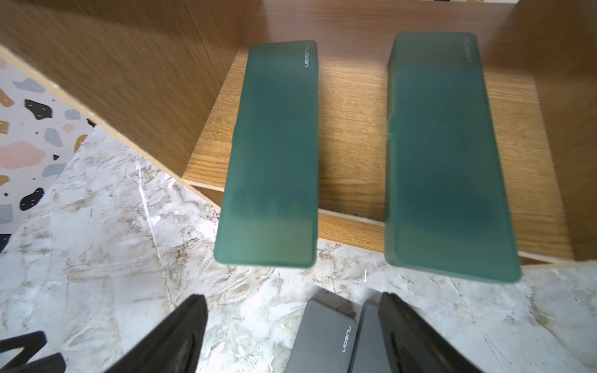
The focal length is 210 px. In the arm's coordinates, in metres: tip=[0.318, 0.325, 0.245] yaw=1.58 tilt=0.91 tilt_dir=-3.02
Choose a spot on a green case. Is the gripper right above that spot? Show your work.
Green case: at (268, 216)
Going straight down, the gripper lands at: (316, 295)
Gap right in the picture ≈ -0.024 m
Gap up in the picture ≈ 0.048 m
Picture right, in the arm's axes = (cos(yaw), sin(yaw)) = (cos(1.58), sin(1.58)) = (-0.009, 1.000)
Picture up, in the arm's axes = (-sin(yaw), cos(yaw)) = (-1.000, -0.009)
Move = gap right × picture right + gap up × picture up = -0.024 × (-0.009, 1.000) + 0.048 × (-1.000, -0.009) = (-0.048, -0.024) m
New position = tip + move = (0.318, 0.325) + (-0.048, -0.024) = (0.270, 0.301) m
Distance to move = √((-0.048)² + (-0.024)²) = 0.054 m
Lined up (within 0.02 m)? 0.054 ≥ 0.02, so no
